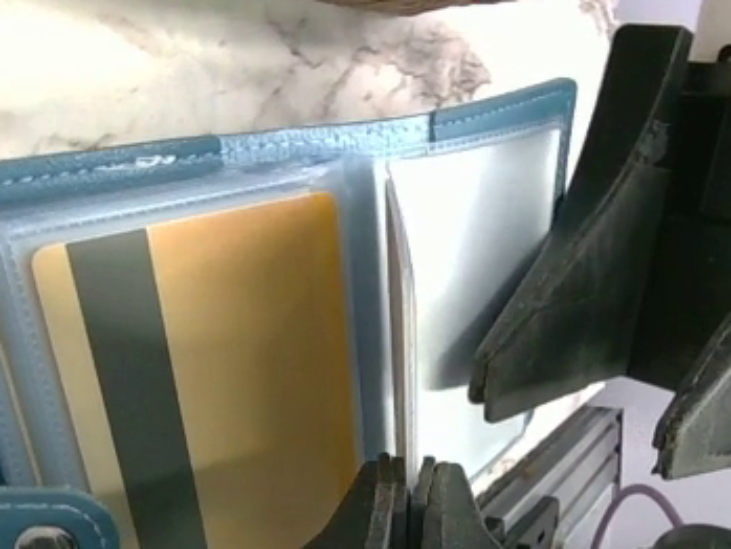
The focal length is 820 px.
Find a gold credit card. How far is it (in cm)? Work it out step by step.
Pixel: (202, 346)
Edges: (79, 439), (352, 385)
Size in pixels = √((352 − 79)² + (439 − 385)²) = 278 px
Real size ≈ 5.3 cm
Distance from the camera = focal length × real size / size in pixels = 820 × 5.3 / 278 = 15.6 cm
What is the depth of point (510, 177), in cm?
19.1
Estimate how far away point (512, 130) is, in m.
0.19
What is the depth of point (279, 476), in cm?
16.3
